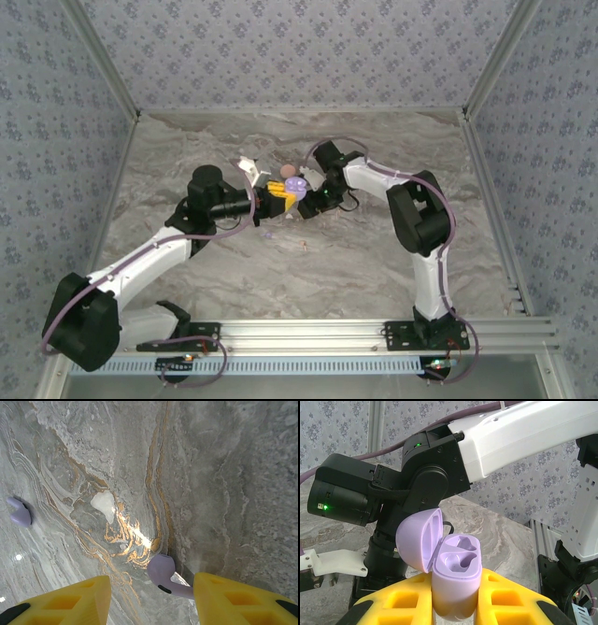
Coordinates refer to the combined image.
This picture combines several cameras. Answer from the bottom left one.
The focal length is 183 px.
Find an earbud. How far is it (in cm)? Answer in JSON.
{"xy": [163, 571], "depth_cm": 10.0}
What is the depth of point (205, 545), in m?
0.095
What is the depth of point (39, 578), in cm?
16.8
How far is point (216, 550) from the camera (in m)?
0.093
